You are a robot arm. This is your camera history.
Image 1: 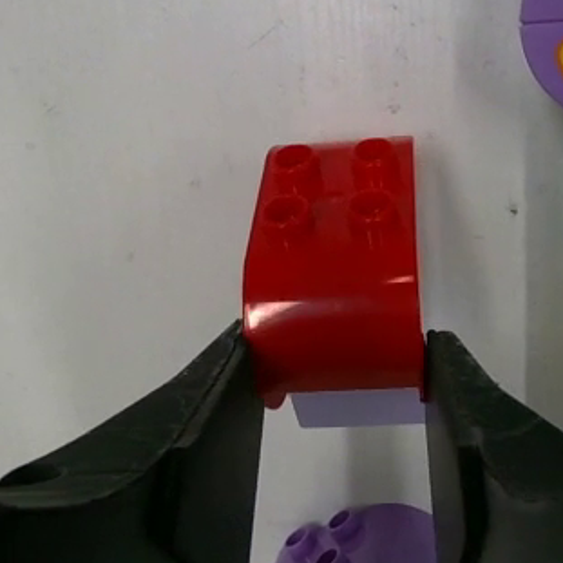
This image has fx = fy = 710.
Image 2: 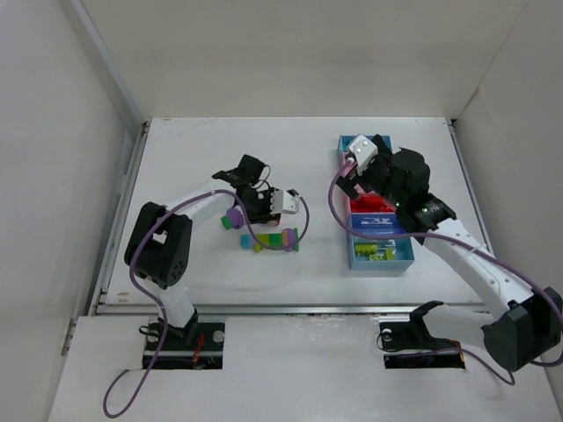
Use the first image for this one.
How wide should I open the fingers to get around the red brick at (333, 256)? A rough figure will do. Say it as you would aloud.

Three centimetres

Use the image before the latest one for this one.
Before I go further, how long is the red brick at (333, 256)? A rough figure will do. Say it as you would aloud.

Six centimetres

